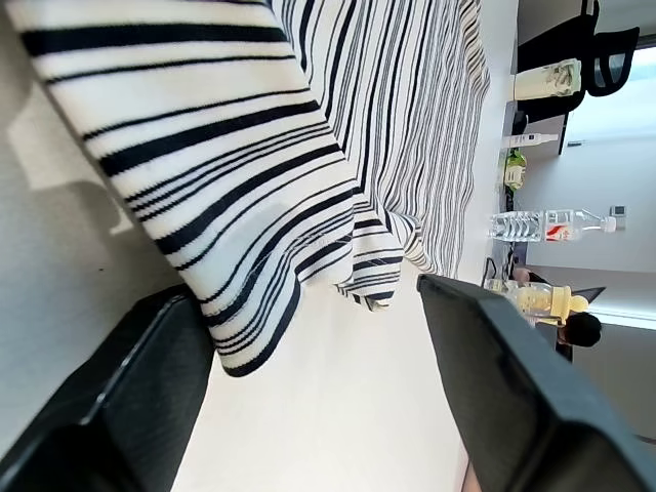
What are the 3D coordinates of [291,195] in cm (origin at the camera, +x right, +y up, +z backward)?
(-1.0, 2.1, -9.2)

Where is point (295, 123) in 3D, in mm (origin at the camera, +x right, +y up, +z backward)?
(-9, 41, -90)

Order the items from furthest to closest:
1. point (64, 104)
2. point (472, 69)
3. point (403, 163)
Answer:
point (472, 69) > point (403, 163) > point (64, 104)

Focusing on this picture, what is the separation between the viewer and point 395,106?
18.7 centimetres

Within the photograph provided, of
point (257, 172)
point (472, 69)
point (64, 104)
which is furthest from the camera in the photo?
point (472, 69)

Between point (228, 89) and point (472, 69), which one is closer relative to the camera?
point (228, 89)

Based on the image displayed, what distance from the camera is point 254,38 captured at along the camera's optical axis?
2.99 inches

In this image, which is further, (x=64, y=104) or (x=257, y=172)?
(x=257, y=172)

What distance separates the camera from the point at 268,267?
0.084 meters

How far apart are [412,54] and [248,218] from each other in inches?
7.37

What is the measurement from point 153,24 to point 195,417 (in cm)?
8.6

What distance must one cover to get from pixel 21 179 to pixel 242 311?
5.4 cm

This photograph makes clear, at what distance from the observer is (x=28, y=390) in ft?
0.227

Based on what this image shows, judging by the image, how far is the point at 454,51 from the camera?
0.285 meters

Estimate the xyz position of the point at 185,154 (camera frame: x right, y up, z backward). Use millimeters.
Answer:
(-31, 24, -67)

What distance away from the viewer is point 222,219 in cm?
7.5

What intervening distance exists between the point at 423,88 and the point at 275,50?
0.608ft

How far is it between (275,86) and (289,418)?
12.7 cm

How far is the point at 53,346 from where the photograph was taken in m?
0.072

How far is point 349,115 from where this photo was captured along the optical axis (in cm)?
14.4

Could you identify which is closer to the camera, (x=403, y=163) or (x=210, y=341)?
(x=210, y=341)

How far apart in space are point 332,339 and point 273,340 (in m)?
0.080

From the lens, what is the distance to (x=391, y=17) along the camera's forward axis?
0.167 m
